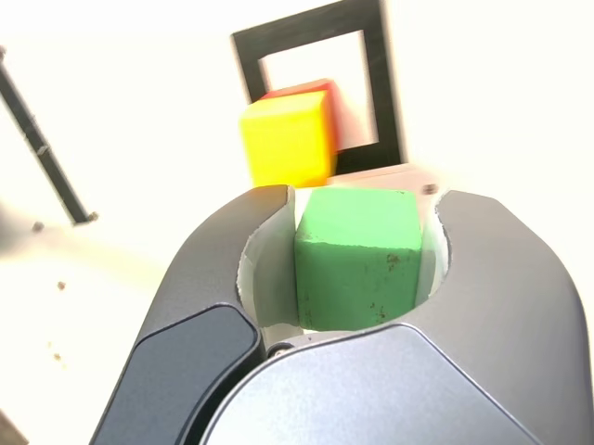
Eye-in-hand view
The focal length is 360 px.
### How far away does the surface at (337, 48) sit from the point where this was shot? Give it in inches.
Looks like 8.8 in.

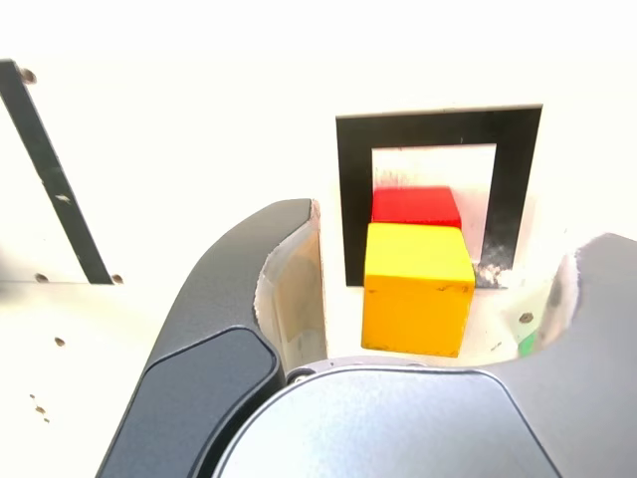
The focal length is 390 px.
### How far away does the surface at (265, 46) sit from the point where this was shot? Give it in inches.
Looks like 7.3 in.

